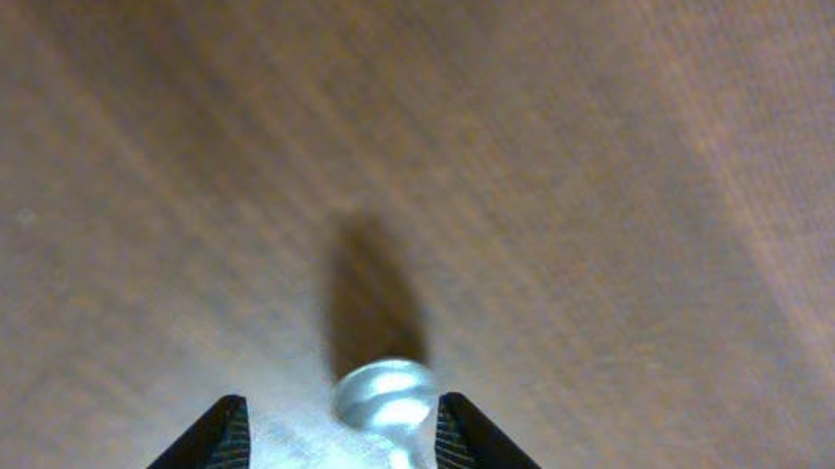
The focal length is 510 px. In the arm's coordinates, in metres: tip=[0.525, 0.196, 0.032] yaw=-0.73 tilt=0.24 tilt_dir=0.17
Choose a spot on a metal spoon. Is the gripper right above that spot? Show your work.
Metal spoon: pixel (385, 394)
Spot straight below the gripper: (320, 328)
Error right in the picture ≈ 0.017 m
Error up in the picture ≈ -0.020 m
Picture right, in the arm's axes = (cos(yaw), sin(yaw)) = (cos(-0.73), sin(-0.73)) = (0.745, -0.667)
Picture up, in the arm's axes = (-sin(yaw), cos(yaw)) = (0.667, 0.745)
Move = error right × picture right + error up × picture up = 0.017 × (0.745, -0.667) + (-0.020) × (0.667, 0.745) = (-0.001, -0.026) m
New position = tip + move = (0.525, 0.196) + (-0.001, -0.026) = (0.524, 0.170) m
Distance to move = √((-0.001)² + (-0.026)²) = 0.026 m
Lined up (within 0.02 m)? 0.026 ≥ 0.02, so no
